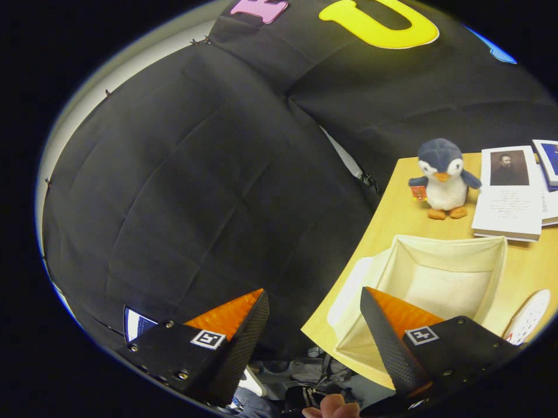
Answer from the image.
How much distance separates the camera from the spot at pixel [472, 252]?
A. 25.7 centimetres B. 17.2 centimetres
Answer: B
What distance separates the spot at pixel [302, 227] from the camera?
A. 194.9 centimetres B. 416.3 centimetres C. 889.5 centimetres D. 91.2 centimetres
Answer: D
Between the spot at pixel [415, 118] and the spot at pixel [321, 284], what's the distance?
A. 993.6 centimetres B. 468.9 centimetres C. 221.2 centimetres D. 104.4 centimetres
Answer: D
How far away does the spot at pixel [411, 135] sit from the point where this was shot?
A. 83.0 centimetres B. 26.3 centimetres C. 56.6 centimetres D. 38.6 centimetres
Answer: C
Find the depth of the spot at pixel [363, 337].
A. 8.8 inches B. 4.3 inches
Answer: A
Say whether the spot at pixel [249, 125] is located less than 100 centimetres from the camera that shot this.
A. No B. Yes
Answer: B
